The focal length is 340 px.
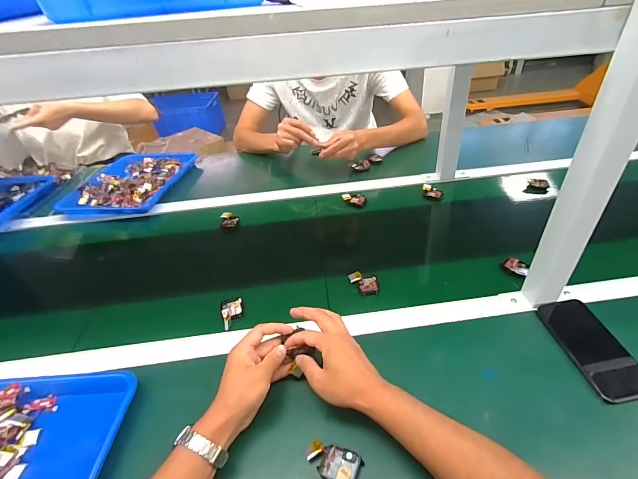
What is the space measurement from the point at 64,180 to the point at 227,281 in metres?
0.65

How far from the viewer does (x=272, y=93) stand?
110.1 centimetres

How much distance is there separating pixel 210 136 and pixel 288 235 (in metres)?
1.38

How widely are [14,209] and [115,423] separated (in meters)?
0.72

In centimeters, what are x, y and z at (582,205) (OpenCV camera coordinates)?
(33.0, -4.2, 40.4)

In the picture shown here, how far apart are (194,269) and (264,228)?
327mm

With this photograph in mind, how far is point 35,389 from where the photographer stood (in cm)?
49.9

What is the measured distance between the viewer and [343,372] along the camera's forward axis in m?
0.39

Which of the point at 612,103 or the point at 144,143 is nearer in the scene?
the point at 612,103

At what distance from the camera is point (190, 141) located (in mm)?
2404

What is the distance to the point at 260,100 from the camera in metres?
1.10

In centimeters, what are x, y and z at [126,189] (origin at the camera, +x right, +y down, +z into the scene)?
(-48.0, -12.4, 91.8)

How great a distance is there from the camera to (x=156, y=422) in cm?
47.4

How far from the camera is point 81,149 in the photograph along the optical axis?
1.21m

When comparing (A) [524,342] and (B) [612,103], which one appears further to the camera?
(A) [524,342]

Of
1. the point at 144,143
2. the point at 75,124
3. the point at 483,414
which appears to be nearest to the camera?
the point at 483,414

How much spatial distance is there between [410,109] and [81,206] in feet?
2.97

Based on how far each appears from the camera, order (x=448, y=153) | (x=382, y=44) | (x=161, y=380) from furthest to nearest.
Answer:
(x=448, y=153) > (x=161, y=380) > (x=382, y=44)

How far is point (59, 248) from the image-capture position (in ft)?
3.47

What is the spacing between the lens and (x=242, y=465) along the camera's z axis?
0.40 meters

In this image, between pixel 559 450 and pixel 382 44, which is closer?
pixel 382 44

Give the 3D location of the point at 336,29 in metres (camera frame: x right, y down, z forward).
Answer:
(0.017, -0.186, 0.314)

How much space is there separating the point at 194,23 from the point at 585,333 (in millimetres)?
631
